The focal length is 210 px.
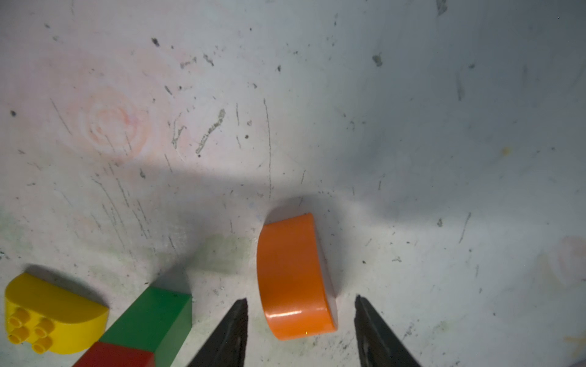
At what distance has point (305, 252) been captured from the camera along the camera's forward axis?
0.105 metres

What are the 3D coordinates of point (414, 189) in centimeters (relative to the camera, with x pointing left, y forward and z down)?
(-6.8, 11.9, 0.0)

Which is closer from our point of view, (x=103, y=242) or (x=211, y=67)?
(x=211, y=67)

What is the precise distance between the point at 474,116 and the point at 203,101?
142 millimetres

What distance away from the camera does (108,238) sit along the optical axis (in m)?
0.139

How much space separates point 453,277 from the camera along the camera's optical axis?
0.439 feet

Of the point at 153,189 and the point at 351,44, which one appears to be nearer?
the point at 351,44

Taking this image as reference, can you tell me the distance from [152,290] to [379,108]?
0.602ft

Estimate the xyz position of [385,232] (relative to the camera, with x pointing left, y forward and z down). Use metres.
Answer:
(-0.056, 0.127, 0.024)

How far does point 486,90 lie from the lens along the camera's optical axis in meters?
0.102

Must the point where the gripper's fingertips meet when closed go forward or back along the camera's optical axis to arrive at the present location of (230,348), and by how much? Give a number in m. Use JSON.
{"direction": "back", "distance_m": 0.022}

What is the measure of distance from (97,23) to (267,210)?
123mm

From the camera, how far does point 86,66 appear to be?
0.109 m

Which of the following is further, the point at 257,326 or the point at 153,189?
the point at 257,326

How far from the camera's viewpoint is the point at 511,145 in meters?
0.109

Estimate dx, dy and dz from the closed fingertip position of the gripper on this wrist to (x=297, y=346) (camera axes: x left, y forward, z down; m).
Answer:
(-0.001, 0.063, 0.062)

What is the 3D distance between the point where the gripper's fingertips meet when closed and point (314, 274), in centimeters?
1.6

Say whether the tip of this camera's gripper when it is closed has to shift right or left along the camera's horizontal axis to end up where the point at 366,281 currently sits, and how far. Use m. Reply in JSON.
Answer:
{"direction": "right", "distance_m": 0.047}

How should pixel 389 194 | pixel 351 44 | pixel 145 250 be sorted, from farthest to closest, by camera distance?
pixel 145 250, pixel 389 194, pixel 351 44

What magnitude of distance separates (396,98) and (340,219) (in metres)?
0.068

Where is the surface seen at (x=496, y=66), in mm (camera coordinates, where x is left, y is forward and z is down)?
(-97, 99, -55)

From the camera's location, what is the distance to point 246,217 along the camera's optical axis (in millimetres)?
130

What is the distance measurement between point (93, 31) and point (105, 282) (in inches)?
5.86

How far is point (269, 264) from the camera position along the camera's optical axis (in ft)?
0.349

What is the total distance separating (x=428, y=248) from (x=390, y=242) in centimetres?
2.4

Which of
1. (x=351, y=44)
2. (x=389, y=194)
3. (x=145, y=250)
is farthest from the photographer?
(x=145, y=250)

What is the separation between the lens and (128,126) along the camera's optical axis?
11.7 centimetres
